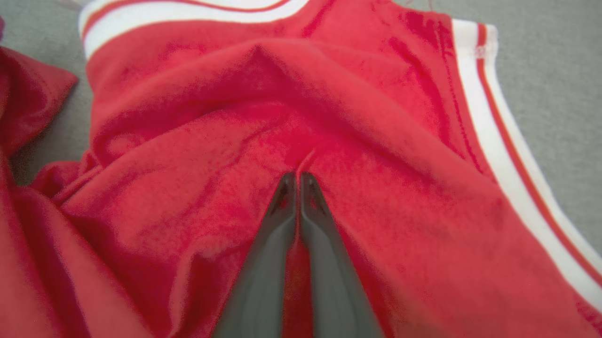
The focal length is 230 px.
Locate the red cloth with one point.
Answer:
(376,140)

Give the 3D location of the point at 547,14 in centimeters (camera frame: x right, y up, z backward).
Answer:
(16.9, 10.3, -14.2)

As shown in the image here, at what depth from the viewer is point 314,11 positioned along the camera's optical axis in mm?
140

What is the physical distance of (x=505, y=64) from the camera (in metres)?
0.132

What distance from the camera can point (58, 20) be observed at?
14.0 centimetres

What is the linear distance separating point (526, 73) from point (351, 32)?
0.108 meters

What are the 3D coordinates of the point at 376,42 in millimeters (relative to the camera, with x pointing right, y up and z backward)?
(48, 77, -140)

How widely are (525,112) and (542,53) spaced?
4.7 centimetres

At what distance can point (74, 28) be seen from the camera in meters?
0.139

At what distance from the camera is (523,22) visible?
0.462 feet

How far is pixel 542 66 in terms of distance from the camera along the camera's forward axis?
0.132 metres

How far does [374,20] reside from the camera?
0.142 meters

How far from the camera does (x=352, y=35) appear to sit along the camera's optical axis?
141 mm
